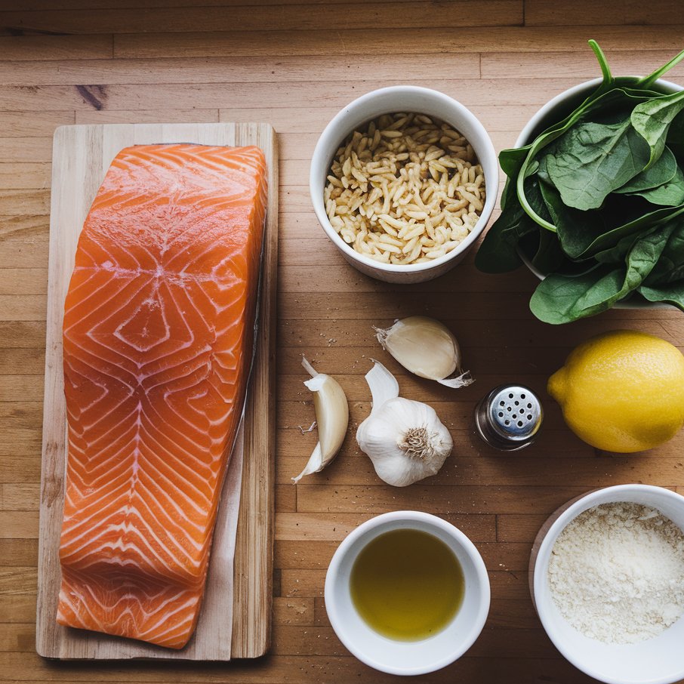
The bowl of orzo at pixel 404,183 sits 51.8 cm from the camera.
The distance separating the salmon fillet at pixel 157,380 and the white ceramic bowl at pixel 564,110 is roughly 28.0 cm.
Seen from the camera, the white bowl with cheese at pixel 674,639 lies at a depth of 51.8 cm.
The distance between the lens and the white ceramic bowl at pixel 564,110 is 47.4 cm.
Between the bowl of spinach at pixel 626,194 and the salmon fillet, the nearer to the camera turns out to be the bowl of spinach.
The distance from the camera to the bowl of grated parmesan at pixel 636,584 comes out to 51.3 cm.
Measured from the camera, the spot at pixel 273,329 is 55.3 cm away.
